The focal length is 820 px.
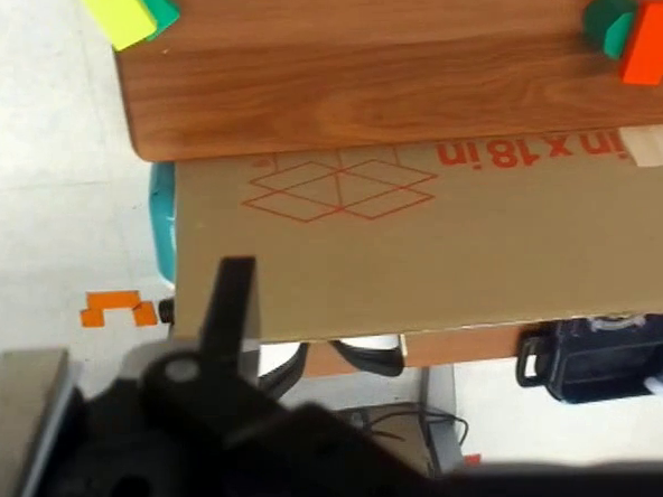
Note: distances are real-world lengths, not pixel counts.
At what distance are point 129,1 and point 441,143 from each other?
0.280 meters

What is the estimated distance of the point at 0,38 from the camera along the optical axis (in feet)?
4.354

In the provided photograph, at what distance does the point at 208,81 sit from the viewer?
599 mm

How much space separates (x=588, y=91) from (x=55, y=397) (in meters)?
0.594

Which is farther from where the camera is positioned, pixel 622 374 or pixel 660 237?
pixel 622 374

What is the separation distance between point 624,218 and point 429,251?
0.504 ft

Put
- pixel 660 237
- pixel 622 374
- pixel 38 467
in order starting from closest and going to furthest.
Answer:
1. pixel 38 467
2. pixel 660 237
3. pixel 622 374

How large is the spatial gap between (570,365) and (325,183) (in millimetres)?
466

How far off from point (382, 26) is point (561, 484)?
524mm

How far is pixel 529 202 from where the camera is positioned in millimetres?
631

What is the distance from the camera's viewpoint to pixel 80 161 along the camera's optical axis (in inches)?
58.34

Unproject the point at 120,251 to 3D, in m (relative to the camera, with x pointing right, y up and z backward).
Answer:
(-0.412, -0.004, -1.614)

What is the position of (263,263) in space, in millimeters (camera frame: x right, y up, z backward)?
(-49, -10, -599)

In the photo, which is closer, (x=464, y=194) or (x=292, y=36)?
(x=292, y=36)

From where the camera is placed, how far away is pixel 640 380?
1014mm

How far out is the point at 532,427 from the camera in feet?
6.633

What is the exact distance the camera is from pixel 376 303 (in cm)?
58.0

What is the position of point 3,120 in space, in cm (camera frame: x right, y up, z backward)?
(-56.7, 22.3, -142.0)

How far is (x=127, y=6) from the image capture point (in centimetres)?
49.9

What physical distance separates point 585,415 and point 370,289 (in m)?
1.590

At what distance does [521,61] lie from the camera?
0.613 m

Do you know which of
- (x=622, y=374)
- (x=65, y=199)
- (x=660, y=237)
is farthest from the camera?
(x=65, y=199)

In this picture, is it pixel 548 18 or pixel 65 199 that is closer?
pixel 548 18
